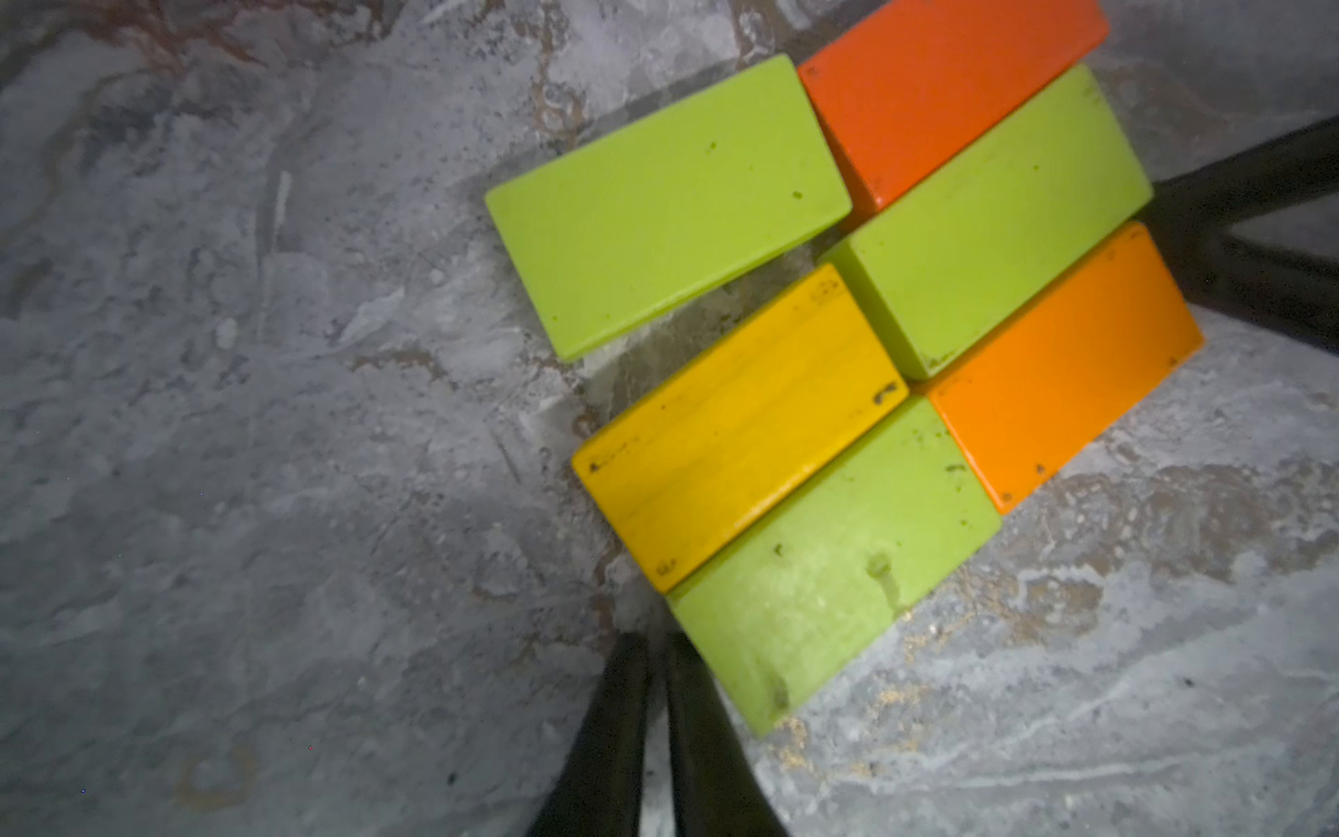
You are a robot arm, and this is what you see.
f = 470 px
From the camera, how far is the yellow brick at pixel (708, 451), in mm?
approx. 84 millimetres
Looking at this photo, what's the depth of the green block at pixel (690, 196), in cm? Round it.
approx. 8 centimetres
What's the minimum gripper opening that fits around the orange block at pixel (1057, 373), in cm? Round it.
approx. 3 centimetres
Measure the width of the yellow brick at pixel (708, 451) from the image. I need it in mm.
approx. 29 millimetres
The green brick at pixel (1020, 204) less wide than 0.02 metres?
no
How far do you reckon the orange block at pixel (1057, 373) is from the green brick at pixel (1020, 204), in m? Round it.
approx. 0.03 metres
